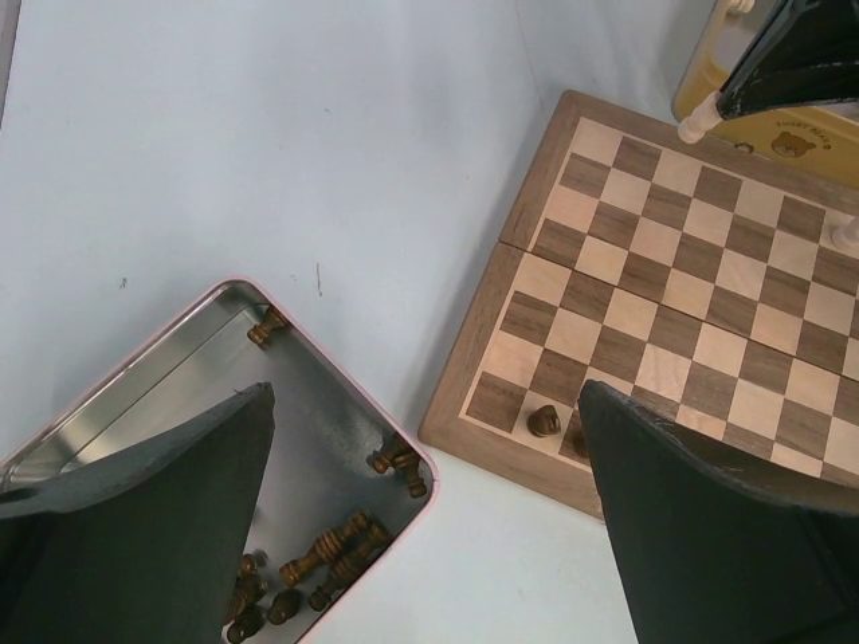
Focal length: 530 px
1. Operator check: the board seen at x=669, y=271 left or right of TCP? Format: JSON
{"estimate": "right"}
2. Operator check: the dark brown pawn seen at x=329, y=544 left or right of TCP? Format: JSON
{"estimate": "left"}
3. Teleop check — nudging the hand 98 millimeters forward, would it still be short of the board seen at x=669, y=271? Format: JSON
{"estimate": true}
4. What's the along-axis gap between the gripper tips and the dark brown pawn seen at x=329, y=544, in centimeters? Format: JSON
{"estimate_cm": 1.3}
